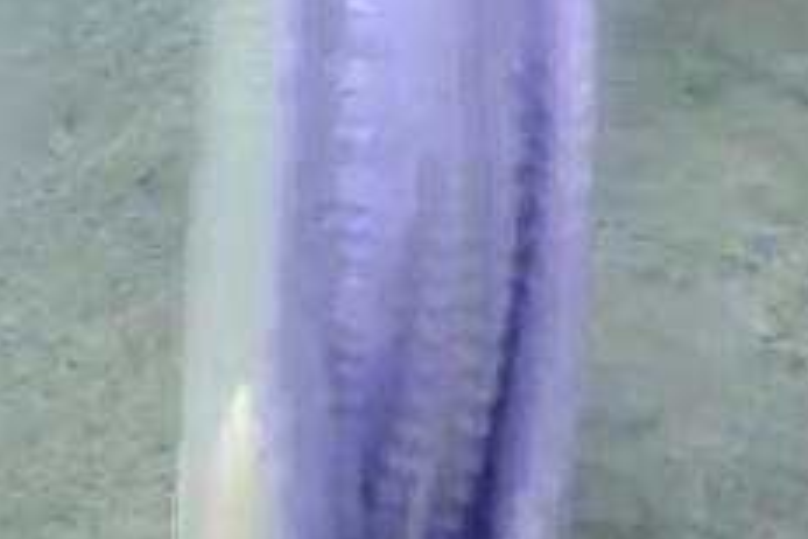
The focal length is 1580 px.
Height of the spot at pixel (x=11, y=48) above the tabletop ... 0.00 metres
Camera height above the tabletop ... 0.26 metres
